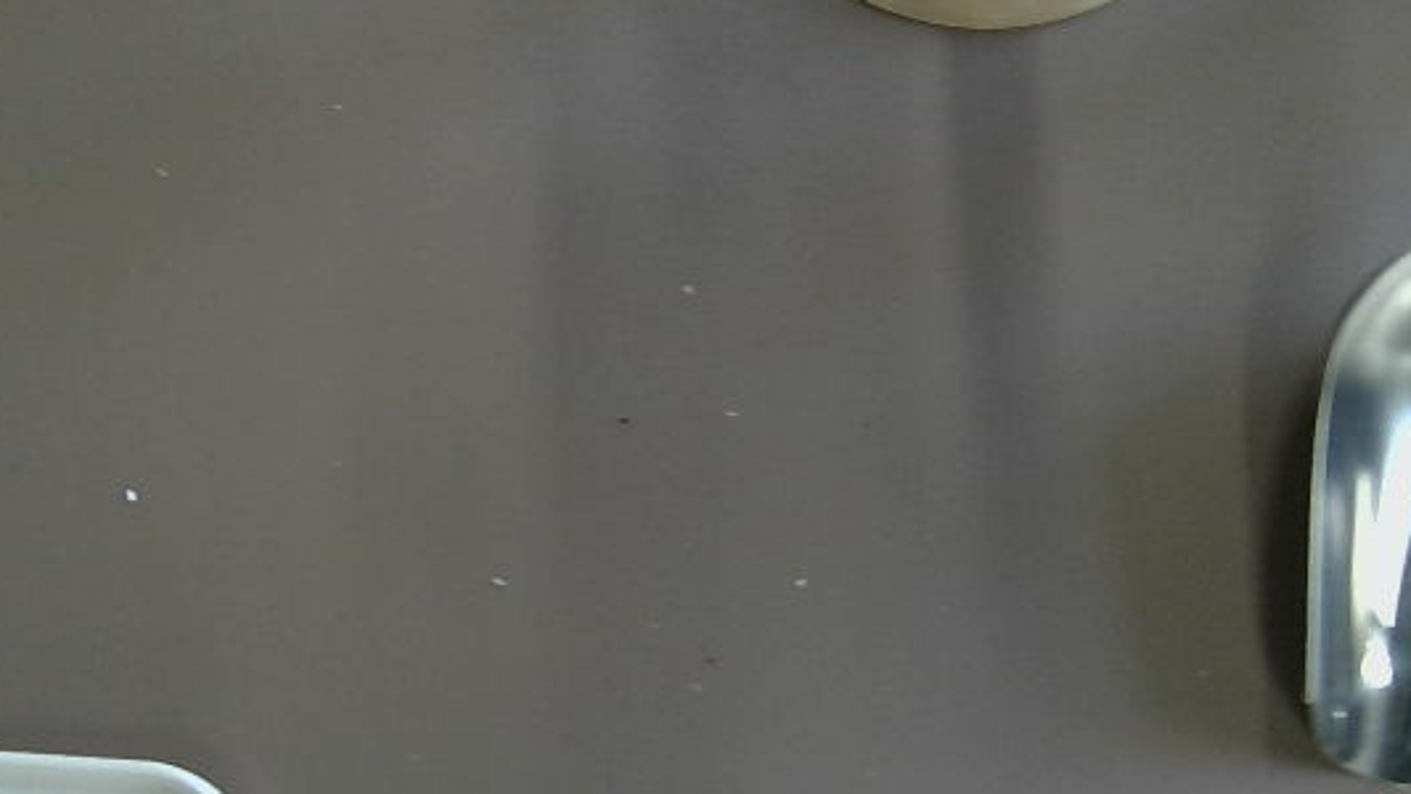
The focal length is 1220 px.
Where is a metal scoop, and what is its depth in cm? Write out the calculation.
Pixel: (1364, 485)
Edge pixels: (1363, 292), (1363, 774)
Apparent size = 774 - 292 = 482 px
True size ≈ 12.3 cm
Distance from the camera = focal length * true size / apparent size = 1220 * 12.3 / 482 = 31.1 cm
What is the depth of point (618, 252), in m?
0.37
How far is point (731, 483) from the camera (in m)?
0.35
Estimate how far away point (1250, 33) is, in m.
0.36
